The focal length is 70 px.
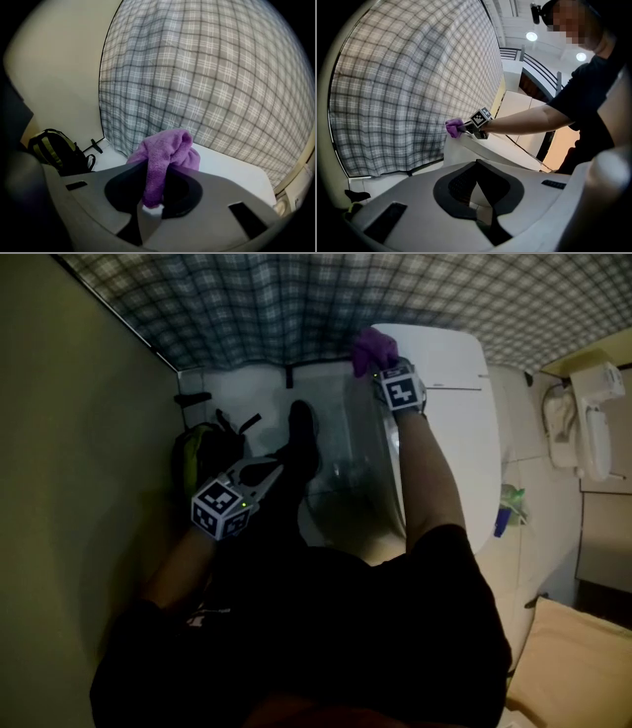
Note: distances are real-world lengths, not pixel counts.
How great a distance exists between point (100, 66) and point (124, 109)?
488 mm

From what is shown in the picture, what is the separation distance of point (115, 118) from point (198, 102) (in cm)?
52.0

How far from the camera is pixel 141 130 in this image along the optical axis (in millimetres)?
411

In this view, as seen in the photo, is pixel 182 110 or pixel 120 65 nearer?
pixel 182 110

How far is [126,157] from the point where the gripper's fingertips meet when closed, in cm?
64.2

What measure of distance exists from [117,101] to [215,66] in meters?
0.511

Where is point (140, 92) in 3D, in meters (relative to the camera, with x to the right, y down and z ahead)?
(-0.078, -0.154, 0.330)

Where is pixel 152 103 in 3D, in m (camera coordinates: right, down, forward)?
(-0.018, -0.095, 0.317)

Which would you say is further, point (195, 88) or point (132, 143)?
point (132, 143)

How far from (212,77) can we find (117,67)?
483 millimetres

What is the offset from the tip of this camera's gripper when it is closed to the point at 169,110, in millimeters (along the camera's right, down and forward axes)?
(59, -109, 184)

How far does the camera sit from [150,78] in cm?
28.3

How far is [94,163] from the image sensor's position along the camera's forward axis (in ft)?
1.659

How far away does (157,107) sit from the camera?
1.020 ft

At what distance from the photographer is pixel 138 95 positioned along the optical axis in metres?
0.341

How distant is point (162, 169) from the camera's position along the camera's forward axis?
77 millimetres

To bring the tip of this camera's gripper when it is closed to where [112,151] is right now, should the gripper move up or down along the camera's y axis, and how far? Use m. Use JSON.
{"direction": "down", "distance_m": 0.208}

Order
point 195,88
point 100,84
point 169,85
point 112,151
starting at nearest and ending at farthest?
point 195,88 → point 169,85 → point 100,84 → point 112,151

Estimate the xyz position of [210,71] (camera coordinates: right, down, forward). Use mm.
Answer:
(179, -177, 183)

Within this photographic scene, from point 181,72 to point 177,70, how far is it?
0.018 metres

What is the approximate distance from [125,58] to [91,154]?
82.3cm

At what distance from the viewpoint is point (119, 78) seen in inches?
14.42

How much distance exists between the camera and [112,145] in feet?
2.285

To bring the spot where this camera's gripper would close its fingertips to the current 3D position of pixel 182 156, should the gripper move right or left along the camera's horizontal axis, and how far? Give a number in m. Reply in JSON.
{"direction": "right", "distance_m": 0.043}

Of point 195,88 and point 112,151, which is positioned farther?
point 112,151

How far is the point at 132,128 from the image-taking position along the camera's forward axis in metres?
0.421

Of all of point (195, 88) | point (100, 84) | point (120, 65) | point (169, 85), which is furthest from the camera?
point (100, 84)
